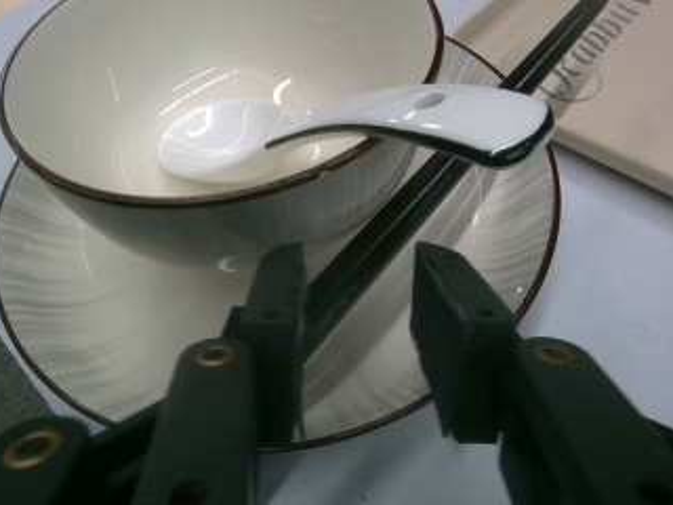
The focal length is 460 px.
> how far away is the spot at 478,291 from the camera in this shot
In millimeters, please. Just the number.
81
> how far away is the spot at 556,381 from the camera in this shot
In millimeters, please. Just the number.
63
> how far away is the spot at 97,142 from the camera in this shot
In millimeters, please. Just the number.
136
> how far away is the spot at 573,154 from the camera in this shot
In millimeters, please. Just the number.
188
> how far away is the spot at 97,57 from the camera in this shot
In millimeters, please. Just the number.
138
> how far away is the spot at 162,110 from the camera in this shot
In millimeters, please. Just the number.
155
